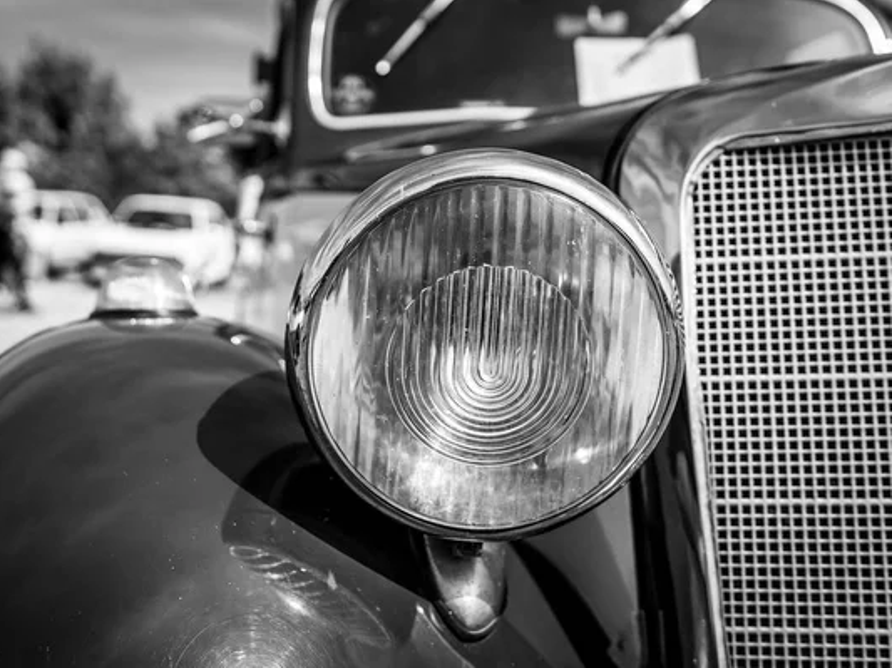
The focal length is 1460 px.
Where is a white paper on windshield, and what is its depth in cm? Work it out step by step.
Location: (635, 76)
Opposite edges: (576, 74), (697, 61)
Apparent span = √((697 − 576)² + (74 − 61)²) = 122 px
Real span ≈ 32.7 cm
Distance = focal length × real span ÷ apparent span = 1460 × 32.7 ÷ 122 = 391.3 cm
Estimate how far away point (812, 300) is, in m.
2.70
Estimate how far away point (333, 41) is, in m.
4.33
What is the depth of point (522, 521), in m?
2.50
